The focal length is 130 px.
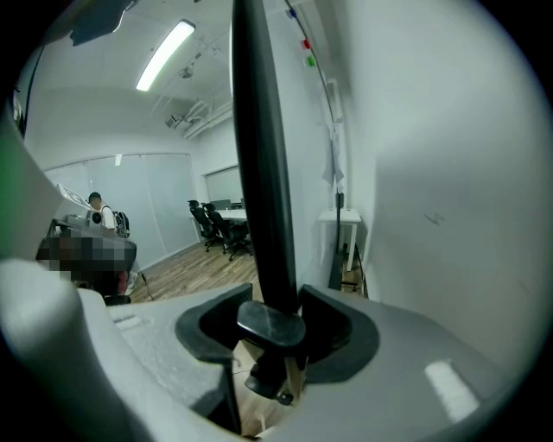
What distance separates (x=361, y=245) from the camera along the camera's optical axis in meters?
1.76

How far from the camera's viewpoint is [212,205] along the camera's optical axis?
2.00 meters

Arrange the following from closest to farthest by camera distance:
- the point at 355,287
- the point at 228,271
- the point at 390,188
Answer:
the point at 390,188 → the point at 355,287 → the point at 228,271

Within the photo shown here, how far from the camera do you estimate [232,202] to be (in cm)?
325.0

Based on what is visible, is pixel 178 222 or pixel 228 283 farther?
pixel 178 222

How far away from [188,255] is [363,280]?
320.9 cm

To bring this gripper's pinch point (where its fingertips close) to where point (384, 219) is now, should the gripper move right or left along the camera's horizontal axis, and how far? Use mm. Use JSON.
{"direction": "right", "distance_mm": 903}

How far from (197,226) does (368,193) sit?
366.6 cm

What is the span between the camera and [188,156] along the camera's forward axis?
2945 millimetres

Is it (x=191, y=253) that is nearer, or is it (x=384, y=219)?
(x=384, y=219)

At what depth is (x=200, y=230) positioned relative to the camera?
2695 millimetres

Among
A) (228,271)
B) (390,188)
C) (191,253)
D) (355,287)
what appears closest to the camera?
(390,188)

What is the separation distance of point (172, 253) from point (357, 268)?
375.5 centimetres

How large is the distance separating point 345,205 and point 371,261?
1.10m

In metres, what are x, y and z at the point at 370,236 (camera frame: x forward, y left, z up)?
(1.347, -1.085, -0.198)

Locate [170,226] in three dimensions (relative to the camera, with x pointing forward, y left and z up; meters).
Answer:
(2.585, 2.505, -0.153)

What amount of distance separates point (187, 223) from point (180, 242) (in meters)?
0.52

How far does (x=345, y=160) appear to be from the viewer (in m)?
1.86

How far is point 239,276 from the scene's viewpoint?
1.84 m

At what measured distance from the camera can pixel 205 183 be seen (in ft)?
11.28

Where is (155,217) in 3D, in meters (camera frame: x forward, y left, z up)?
(2.270, 2.690, 0.066)

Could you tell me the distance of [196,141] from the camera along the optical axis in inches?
120.90

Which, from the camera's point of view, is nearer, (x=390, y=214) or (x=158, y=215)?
(x=390, y=214)

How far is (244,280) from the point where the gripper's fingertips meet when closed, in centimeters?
187.6

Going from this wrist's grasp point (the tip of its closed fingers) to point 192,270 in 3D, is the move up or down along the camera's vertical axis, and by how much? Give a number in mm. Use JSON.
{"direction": "down", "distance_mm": 835}

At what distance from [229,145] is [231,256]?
2.48 m

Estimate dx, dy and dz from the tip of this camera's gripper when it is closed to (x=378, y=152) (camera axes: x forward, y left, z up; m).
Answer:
(0.837, -0.921, 0.671)
